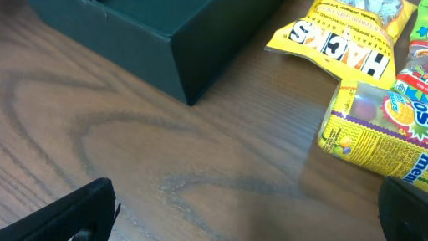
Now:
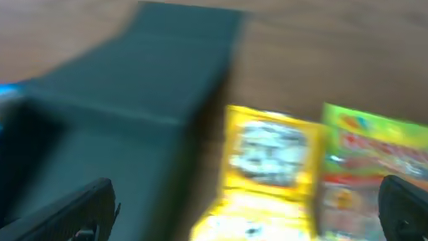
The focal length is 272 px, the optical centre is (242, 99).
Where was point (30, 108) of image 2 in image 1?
out of view
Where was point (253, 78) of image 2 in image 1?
out of view
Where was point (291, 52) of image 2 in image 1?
out of view
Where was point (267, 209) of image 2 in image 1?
[356, 26]
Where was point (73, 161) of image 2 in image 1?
out of view
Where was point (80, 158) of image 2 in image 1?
out of view
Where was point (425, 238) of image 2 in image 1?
on the gripper
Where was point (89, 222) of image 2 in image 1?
on the gripper
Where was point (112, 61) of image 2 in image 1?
out of view
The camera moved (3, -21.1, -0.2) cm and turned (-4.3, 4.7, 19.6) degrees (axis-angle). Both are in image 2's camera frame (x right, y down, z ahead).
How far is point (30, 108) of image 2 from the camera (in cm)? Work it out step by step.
Same point in image 1: out of view, so can't triangulate
Estimated depth ≈ 29.2 cm
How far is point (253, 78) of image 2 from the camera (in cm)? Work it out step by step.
Same point in image 1: out of view, so can't triangulate
Estimated depth ≈ 35.8 cm
